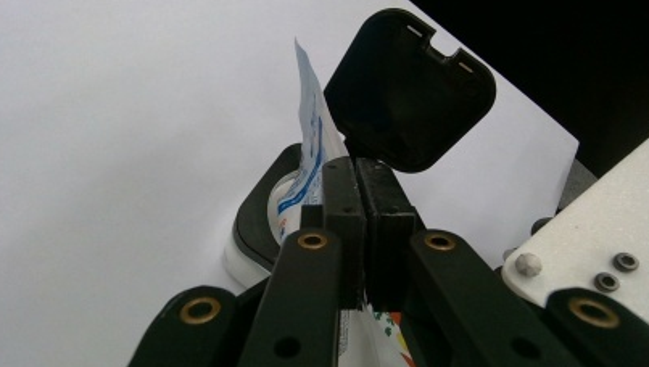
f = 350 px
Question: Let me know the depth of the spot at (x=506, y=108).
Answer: Looks like 17 in.

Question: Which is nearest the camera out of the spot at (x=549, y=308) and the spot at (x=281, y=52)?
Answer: The nearer one is the spot at (x=549, y=308).

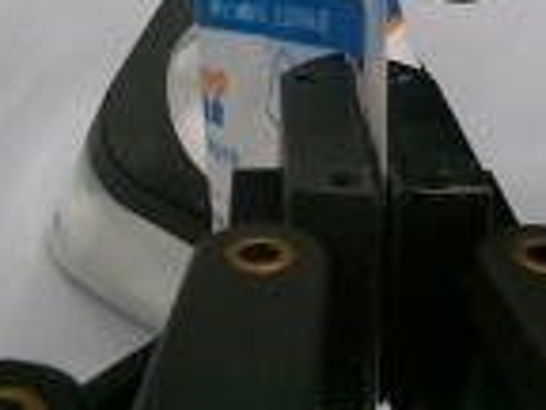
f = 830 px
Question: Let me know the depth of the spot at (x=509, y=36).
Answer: Looks like 14 in.

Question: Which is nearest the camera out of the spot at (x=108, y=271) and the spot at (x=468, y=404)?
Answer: The nearer one is the spot at (x=468, y=404).

